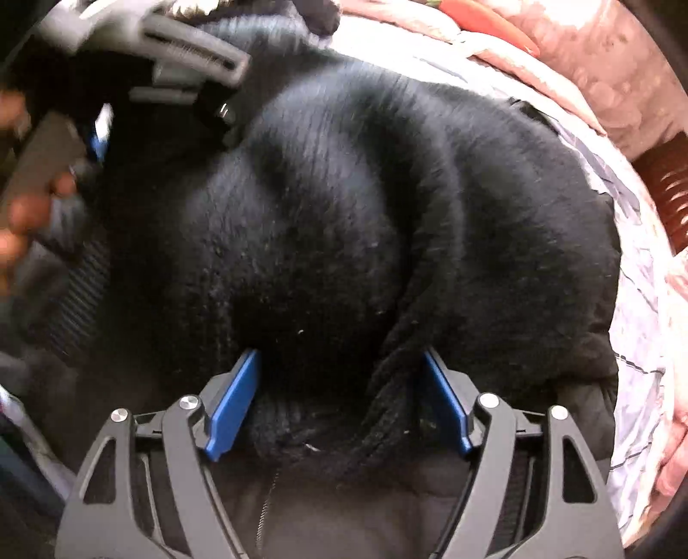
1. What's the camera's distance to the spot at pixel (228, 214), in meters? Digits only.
0.109
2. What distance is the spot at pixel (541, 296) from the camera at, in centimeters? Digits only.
9.7
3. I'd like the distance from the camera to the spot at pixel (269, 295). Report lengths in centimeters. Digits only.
10.7
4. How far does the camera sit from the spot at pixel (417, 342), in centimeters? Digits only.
10.5
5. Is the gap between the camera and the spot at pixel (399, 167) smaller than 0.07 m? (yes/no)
no
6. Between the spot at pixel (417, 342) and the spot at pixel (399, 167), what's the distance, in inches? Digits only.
2.9
